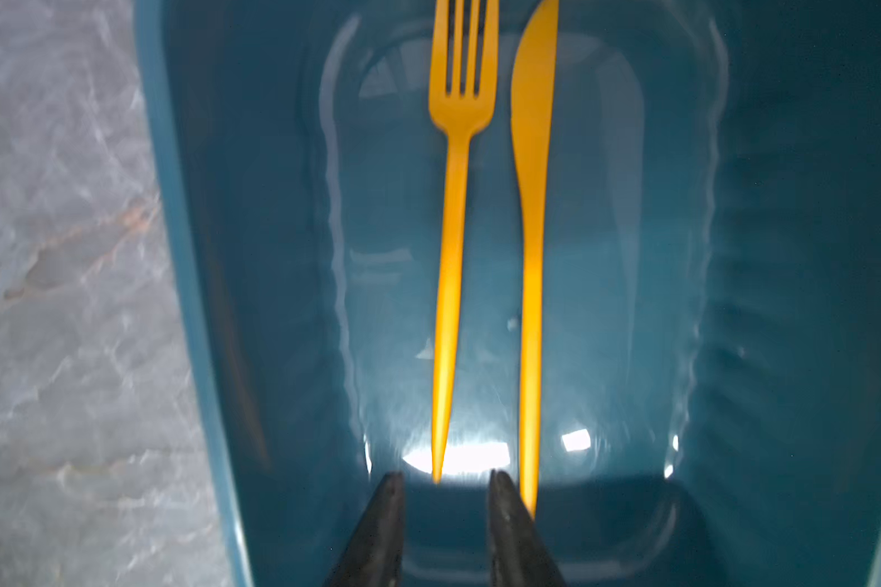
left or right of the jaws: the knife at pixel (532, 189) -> Right.
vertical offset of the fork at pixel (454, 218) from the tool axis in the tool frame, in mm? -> Up: 45 mm.
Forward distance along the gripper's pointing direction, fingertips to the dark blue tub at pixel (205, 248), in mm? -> 18 mm.
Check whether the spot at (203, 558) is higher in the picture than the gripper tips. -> No.
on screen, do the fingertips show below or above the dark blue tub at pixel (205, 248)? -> Below.
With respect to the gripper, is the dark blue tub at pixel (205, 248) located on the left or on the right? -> Left.
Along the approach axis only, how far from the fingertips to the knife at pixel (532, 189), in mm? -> 71 mm.
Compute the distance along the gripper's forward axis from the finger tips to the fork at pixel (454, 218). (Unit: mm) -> 69 mm.
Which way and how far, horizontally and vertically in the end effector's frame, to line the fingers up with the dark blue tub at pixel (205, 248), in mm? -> Left: 53 mm, then up: 55 mm.
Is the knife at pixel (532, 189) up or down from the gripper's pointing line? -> Up.
